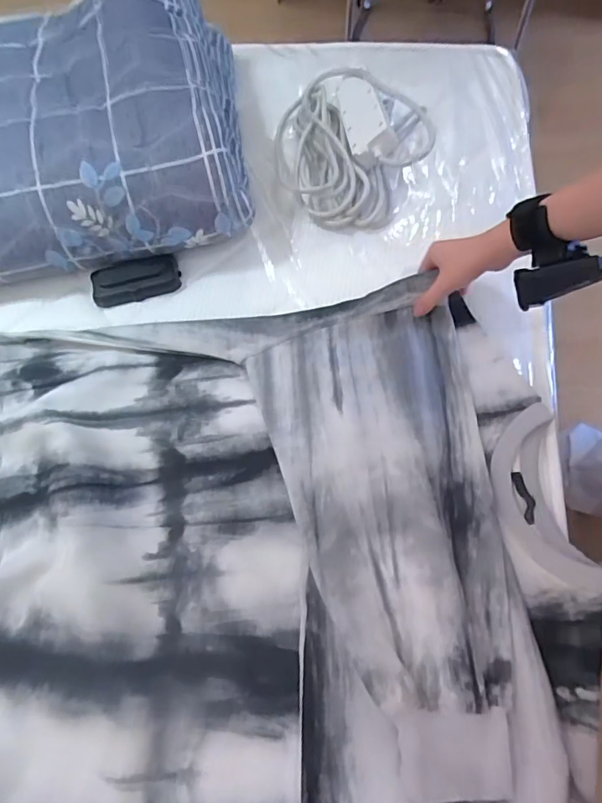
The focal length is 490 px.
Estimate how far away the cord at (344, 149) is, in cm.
68.1
